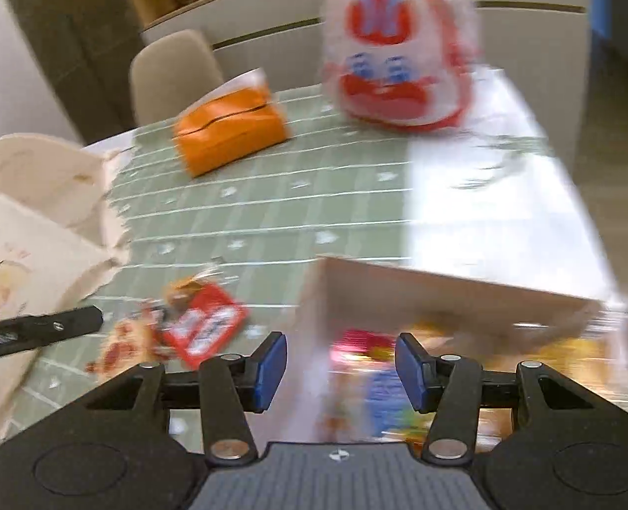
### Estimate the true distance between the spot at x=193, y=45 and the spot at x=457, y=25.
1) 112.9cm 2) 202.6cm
1)

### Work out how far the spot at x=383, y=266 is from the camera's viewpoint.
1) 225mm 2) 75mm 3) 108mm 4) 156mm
1)

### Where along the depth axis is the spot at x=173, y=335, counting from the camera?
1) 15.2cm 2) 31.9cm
2)

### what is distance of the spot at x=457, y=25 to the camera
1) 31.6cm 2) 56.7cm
1)

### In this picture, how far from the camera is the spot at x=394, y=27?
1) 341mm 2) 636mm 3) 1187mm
1)

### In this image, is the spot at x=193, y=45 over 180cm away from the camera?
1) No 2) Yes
1)

